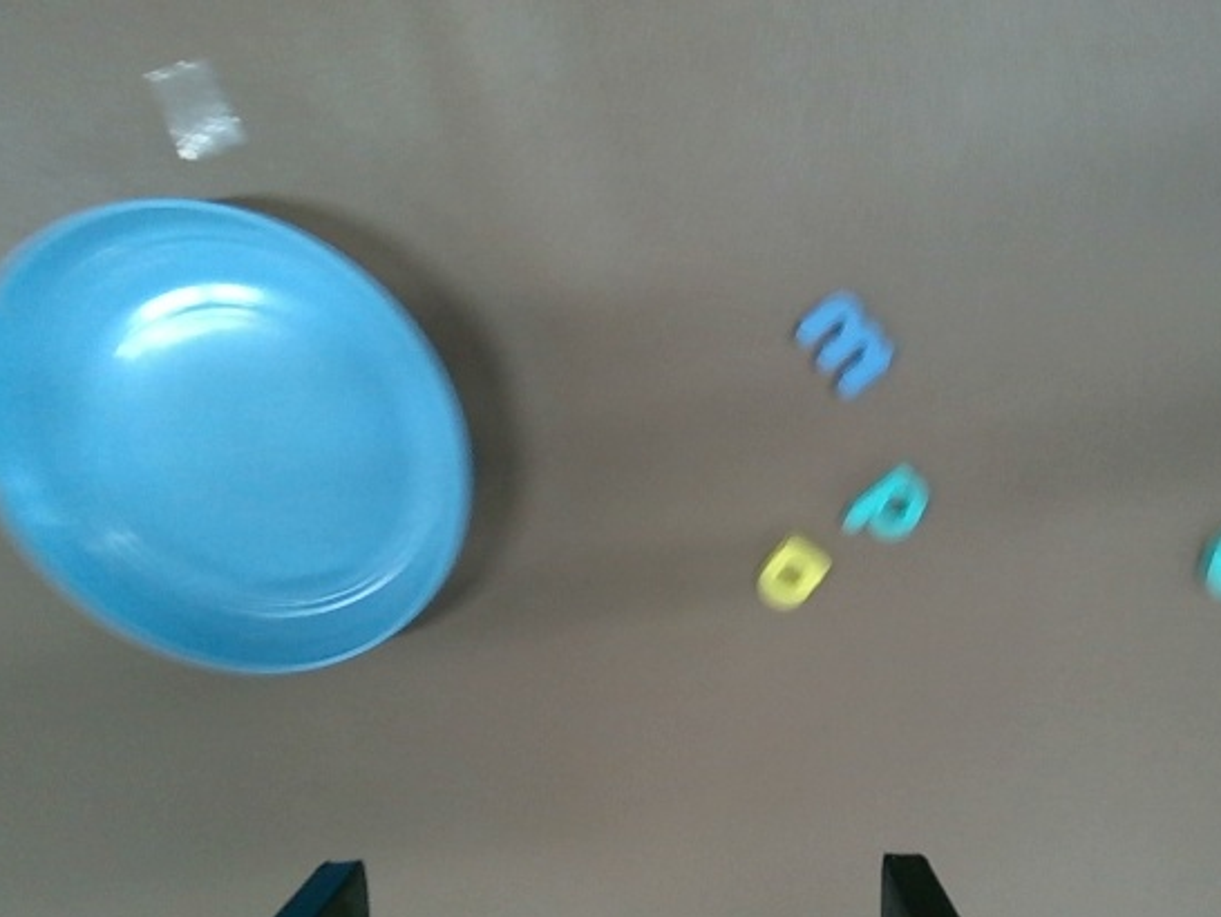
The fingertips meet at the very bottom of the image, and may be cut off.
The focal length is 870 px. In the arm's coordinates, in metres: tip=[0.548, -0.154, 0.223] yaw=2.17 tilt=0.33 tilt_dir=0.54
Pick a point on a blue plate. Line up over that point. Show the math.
Blue plate: pixel (218, 435)
Where the gripper would land: (668, 475)
Offset right in the image ≈ -0.191 m
Offset up in the image ≈ 0.024 m
Image right, in the arm's axes = (cos(yaw), sin(yaw)) = (cos(2.17), sin(2.17)) = (-0.564, 0.826)
Image up, in the arm's axes = (-sin(yaw), cos(yaw)) = (-0.826, -0.564)
Move = offset right × image right + offset up × image up = -0.191 × (-0.564, 0.826) + 0.024 × (-0.826, -0.564) = (0.088, -0.171) m
Goal = tip + move = (0.548, -0.154) + (0.088, -0.171) = (0.636, -0.325) m
Distance to move = √(0.088² + (-0.171)²) = 0.192 m
Lined up to begin with (within 0.02 m)? 0.192 ≥ 0.02, so no
